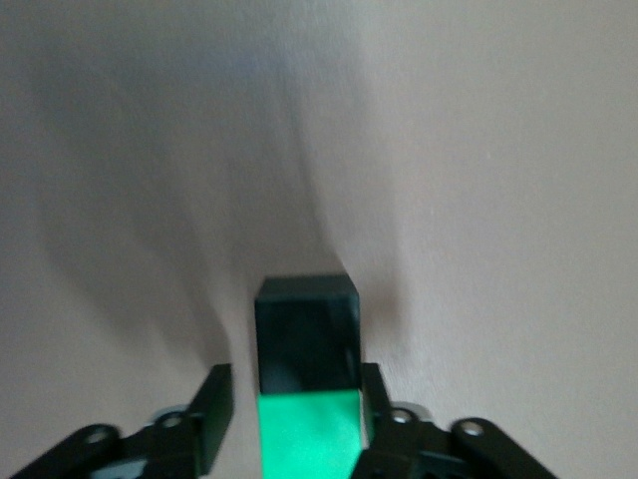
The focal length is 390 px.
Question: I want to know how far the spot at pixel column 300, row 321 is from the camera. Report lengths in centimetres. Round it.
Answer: approx. 13 centimetres

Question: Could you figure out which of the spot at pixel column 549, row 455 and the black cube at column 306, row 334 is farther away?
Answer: the spot at pixel column 549, row 455

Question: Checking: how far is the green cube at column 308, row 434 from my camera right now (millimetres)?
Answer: approx. 126 millimetres

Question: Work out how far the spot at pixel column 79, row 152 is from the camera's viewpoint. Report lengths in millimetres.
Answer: approx. 150 millimetres

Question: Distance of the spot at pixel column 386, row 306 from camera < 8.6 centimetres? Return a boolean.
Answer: false

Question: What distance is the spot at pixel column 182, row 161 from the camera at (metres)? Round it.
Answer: approx. 0.15 metres

